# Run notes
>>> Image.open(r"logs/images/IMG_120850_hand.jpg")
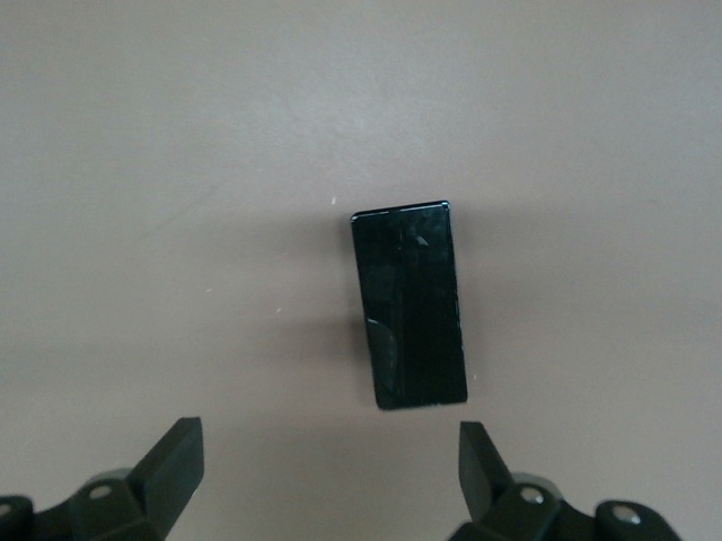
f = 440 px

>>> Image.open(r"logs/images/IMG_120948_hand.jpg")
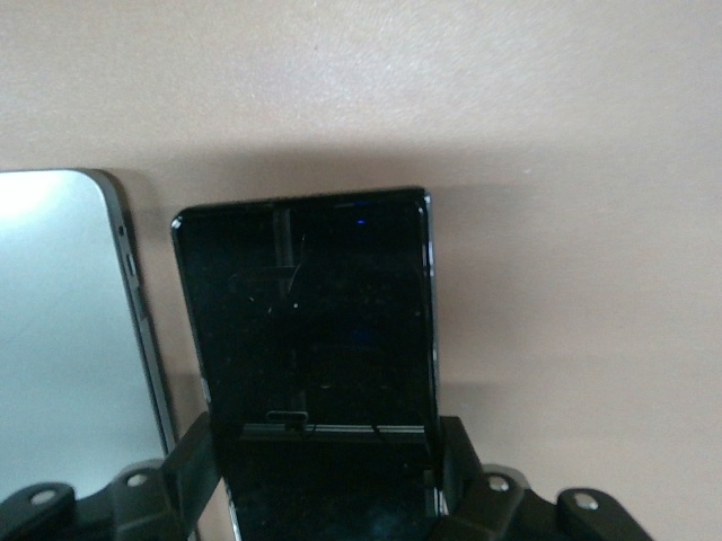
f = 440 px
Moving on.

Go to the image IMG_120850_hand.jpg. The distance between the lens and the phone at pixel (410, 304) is 0.331 m.
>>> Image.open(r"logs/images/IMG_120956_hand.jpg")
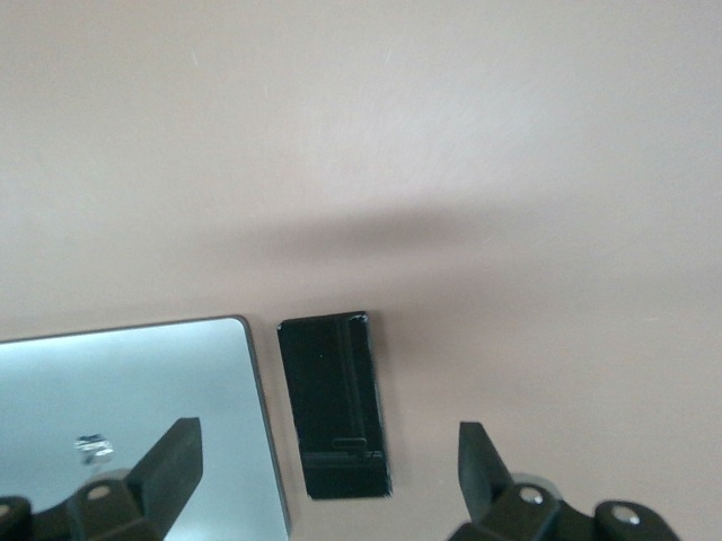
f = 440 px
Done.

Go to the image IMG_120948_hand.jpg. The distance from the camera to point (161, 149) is 0.144 m.
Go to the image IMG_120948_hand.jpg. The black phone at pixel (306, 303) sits 0.127 m from the camera.
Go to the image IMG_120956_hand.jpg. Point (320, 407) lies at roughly 0.341 m from the camera.
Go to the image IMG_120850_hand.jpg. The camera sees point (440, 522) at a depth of 0.377 m.
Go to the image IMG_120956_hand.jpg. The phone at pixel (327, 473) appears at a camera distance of 0.351 m.
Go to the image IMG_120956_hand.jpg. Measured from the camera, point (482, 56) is 0.288 m away.
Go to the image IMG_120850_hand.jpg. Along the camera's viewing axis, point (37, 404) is 0.355 m out.
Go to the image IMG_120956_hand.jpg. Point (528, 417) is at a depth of 0.336 m.
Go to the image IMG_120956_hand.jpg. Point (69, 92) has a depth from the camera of 0.316 m.
